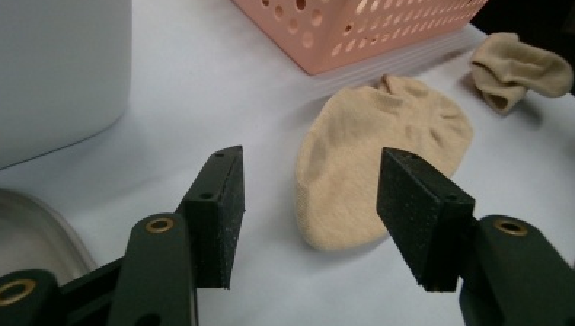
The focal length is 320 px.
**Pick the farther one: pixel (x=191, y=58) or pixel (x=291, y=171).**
pixel (x=191, y=58)

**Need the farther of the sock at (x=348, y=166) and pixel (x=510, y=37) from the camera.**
pixel (x=510, y=37)

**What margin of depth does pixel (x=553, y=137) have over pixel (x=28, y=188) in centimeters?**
16.7

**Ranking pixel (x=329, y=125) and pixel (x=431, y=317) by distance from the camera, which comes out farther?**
pixel (x=329, y=125)

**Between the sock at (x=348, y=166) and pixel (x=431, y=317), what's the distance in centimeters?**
8.1

